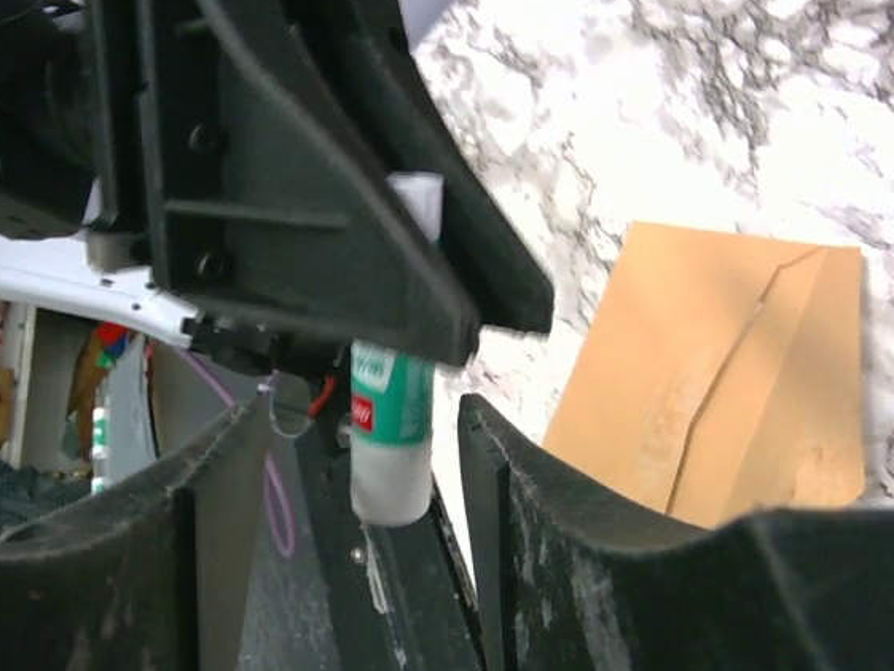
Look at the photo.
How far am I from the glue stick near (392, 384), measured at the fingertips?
The straight-line distance between the gripper tips and the glue stick near (392, 384) is 0.7 in.

